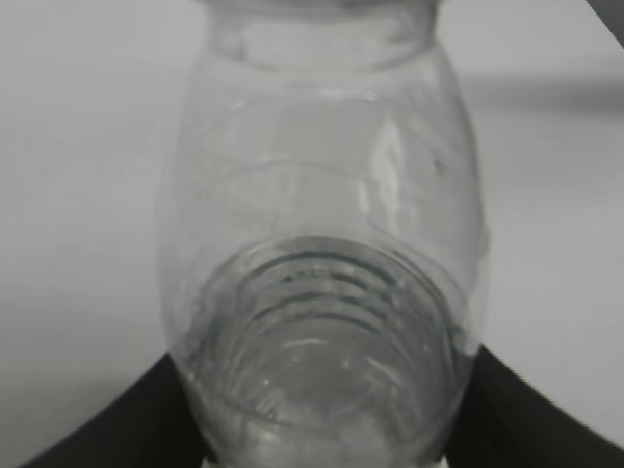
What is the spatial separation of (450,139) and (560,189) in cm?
6.7

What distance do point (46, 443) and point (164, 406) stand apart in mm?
116

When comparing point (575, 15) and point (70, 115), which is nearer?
point (70, 115)

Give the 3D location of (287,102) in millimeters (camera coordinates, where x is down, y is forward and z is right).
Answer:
(-88, 338, -16)

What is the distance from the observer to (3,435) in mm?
177

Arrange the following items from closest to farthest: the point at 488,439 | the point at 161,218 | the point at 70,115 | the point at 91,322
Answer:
the point at 488,439 < the point at 91,322 < the point at 161,218 < the point at 70,115

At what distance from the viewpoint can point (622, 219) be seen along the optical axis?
245mm

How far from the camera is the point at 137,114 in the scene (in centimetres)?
32.6

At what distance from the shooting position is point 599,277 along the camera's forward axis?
22.0 centimetres

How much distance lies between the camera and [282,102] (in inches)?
13.33

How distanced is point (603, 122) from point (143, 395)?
31.0cm

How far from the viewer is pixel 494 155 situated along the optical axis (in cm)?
28.6

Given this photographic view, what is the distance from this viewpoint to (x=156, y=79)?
14.11 inches

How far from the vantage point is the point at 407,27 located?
16.05 inches

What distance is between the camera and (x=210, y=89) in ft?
1.14

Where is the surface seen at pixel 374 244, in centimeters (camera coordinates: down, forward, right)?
(0.5, 23.8, 2.9)

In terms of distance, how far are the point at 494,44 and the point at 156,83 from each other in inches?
9.89

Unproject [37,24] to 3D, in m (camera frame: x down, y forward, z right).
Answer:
(-0.177, 0.431, -0.231)

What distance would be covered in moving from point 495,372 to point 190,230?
18.5cm

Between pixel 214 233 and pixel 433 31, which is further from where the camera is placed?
pixel 433 31

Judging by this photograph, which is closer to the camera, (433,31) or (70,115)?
(70,115)

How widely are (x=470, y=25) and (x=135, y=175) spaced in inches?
11.54

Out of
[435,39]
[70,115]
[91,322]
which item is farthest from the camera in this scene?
[435,39]
